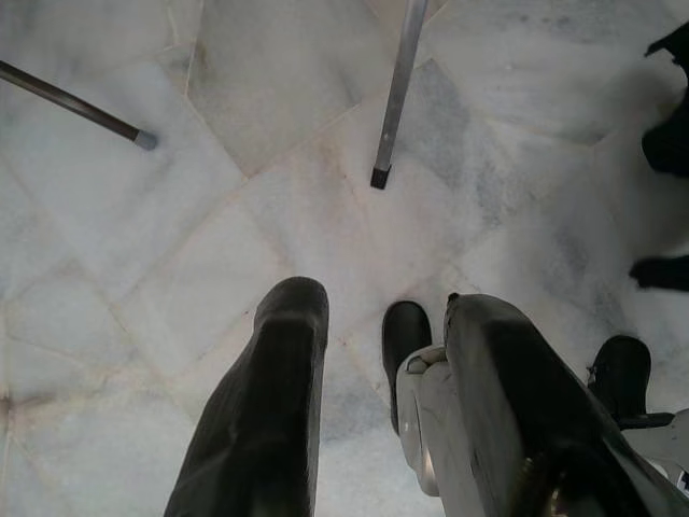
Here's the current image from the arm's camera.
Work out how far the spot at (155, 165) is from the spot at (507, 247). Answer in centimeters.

55.2 centimeters.

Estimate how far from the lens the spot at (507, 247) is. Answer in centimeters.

64.3 centimeters.

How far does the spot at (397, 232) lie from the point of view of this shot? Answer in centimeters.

65.2 centimeters.

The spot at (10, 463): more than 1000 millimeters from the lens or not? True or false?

False.

